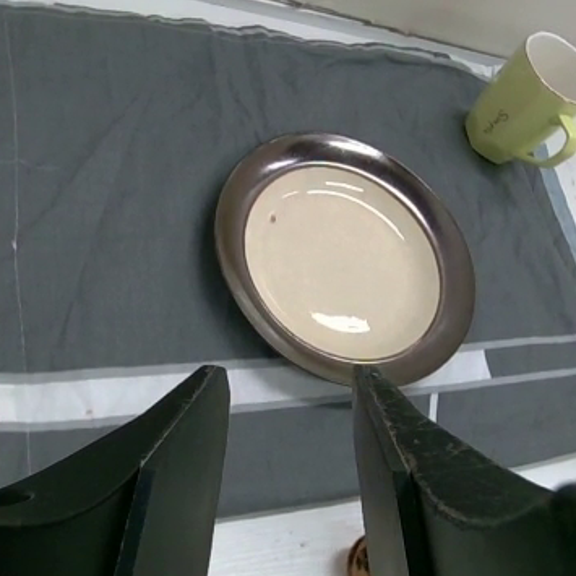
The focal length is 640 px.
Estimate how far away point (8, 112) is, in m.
0.451
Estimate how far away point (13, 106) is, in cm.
45.5
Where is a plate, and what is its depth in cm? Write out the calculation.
Position in the image: (348, 265)
Edges: (242, 159), (444, 361)
Span in the image = sqrt((444 - 242)^2 + (361 - 159)^2) = 286 px
Actual span ≈ 21.9 cm
Distance from the camera = focal length * actual span / span in the image = 640 * 21.9 / 286 = 49.0 cm
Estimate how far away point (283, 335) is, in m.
0.442
